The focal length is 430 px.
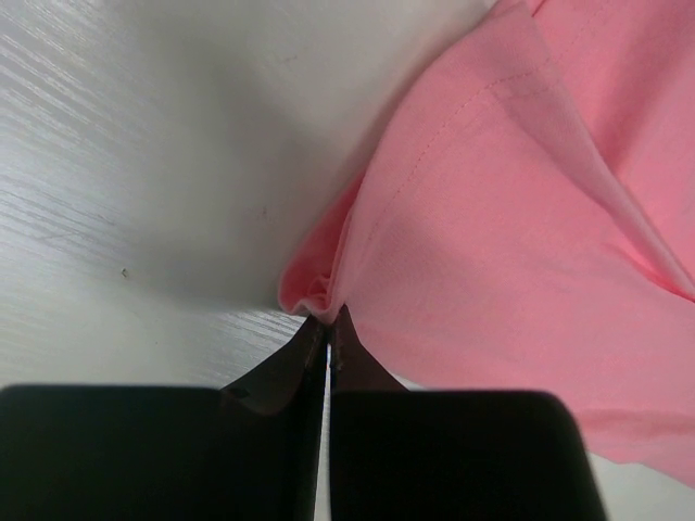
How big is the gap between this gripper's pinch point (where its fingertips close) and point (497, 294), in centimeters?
7.0

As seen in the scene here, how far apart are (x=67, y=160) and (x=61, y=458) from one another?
97mm

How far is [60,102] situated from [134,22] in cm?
2.6

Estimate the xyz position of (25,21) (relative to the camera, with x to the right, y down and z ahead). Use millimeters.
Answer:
(-69, -52, 90)

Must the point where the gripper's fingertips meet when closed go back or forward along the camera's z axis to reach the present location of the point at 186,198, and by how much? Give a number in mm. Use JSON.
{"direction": "back", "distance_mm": 31}

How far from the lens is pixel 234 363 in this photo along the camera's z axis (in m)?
0.151

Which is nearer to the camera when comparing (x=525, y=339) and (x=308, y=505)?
(x=308, y=505)

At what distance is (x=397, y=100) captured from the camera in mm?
125

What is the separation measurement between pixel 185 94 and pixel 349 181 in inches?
2.03

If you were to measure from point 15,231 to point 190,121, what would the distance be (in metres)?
0.053

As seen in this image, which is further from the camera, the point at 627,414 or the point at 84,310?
the point at 627,414

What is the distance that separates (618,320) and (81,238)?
0.738 ft

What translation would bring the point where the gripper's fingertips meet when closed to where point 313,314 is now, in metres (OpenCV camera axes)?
(-0.005, -0.001, -0.014)

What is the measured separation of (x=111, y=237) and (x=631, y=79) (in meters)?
0.174

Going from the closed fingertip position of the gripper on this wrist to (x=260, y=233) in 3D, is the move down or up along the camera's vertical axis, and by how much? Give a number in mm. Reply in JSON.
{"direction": "up", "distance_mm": 26}

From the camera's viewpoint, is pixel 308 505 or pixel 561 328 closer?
pixel 308 505

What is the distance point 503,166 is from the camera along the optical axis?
0.483 ft

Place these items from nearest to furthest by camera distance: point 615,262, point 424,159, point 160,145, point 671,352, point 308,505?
1. point 308,505
2. point 160,145
3. point 424,159
4. point 615,262
5. point 671,352

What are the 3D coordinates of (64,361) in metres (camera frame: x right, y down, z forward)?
(-0.087, 0.030, 0.130)

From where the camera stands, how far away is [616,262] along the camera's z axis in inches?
7.12

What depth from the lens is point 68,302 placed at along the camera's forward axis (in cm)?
12.2

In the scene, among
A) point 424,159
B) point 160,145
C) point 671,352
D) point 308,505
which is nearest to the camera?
point 308,505

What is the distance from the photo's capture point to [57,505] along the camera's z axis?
0.029 m

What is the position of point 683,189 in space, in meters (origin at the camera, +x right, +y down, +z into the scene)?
(0.138, -0.031, 0.173)

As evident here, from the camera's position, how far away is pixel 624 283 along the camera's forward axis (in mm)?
190

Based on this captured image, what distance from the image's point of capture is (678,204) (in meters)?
0.176

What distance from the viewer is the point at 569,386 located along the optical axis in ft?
0.725
